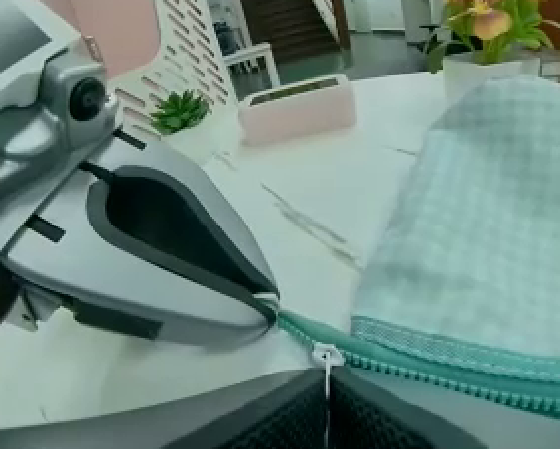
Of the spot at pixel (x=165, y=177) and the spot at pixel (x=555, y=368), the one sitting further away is the spot at pixel (x=165, y=177).
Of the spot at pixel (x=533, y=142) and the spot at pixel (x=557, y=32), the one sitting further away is the spot at pixel (x=557, y=32).
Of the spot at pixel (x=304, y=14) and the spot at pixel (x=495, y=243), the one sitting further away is the spot at pixel (x=304, y=14).
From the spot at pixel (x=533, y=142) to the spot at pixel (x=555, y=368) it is 111 mm.
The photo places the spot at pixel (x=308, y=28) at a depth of 4193 mm.
